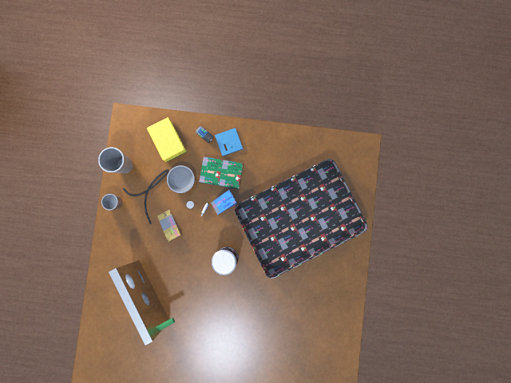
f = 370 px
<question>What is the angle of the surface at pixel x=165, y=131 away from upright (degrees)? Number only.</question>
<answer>90</answer>
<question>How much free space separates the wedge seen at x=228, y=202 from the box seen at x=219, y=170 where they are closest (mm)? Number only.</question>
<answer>11</answer>
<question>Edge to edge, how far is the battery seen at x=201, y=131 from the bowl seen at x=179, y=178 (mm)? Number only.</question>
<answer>95</answer>
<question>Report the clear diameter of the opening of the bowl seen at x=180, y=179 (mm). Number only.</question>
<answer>74</answer>
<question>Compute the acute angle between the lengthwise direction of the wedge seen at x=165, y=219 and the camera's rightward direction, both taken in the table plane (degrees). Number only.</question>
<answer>62</answer>
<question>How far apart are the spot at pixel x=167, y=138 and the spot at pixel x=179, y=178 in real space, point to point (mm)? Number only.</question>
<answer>122</answer>
